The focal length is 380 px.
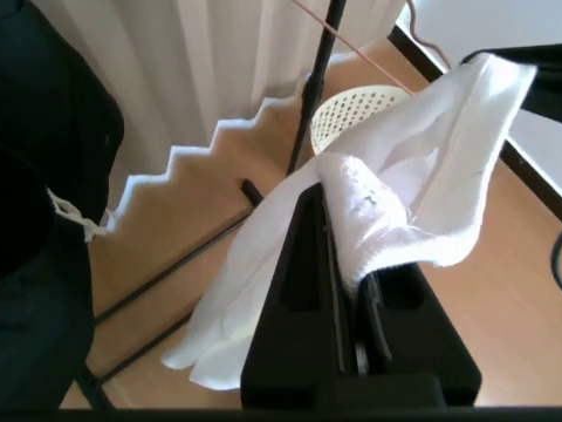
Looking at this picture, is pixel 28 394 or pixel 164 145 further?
pixel 164 145

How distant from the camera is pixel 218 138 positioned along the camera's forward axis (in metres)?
1.490

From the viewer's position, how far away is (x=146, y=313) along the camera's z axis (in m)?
1.260

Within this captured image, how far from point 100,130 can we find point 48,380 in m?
0.368

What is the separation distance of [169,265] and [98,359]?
345mm

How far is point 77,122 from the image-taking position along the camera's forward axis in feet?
1.730

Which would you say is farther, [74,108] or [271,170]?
[271,170]

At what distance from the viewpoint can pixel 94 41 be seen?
77.9 centimetres

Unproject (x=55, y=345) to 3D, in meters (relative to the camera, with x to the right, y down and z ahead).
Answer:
(-0.289, 0.172, 0.510)

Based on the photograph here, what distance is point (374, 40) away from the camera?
1672 millimetres

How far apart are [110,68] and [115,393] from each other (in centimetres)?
92.4

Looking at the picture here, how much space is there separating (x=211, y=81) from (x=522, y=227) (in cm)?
130.5

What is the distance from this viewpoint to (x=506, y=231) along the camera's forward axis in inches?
57.59

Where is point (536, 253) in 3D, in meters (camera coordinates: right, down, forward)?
(1.013, 0.169, 1.442)

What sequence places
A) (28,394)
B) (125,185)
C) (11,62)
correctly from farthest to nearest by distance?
1. (125,185)
2. (28,394)
3. (11,62)

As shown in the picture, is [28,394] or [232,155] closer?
[28,394]

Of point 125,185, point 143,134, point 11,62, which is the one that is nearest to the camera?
point 11,62

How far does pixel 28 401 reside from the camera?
0.502 meters

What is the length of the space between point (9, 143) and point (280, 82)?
116.4 cm

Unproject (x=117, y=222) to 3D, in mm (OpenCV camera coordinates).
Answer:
(-557, 37, 1351)

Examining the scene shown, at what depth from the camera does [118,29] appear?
2.752 feet

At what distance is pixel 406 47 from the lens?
1.675 meters

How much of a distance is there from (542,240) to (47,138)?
166.9 centimetres
